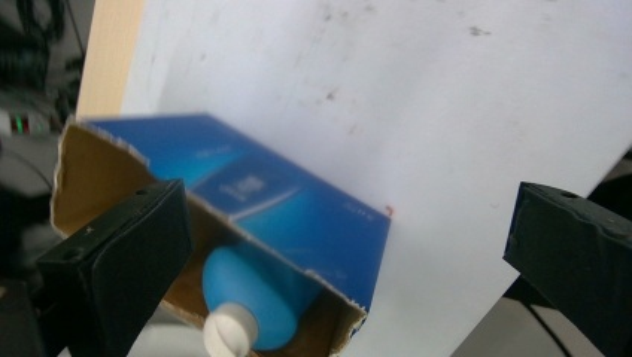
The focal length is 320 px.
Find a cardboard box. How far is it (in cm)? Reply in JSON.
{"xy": [260, 201], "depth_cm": 25.0}
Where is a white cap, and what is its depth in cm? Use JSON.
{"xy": [231, 329], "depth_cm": 19.8}
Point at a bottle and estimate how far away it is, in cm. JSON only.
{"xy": [260, 295], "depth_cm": 21.7}
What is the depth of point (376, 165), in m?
0.34
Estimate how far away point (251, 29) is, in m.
0.34
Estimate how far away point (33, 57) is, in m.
1.18
